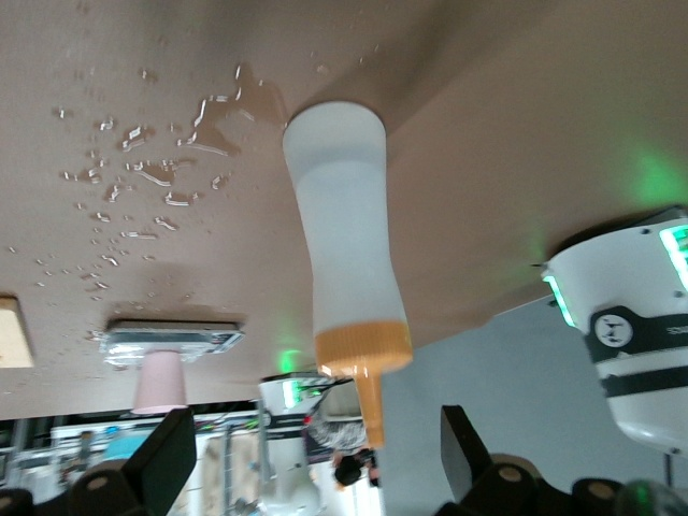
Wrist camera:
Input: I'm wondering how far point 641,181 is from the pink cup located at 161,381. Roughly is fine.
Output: 65 cm.
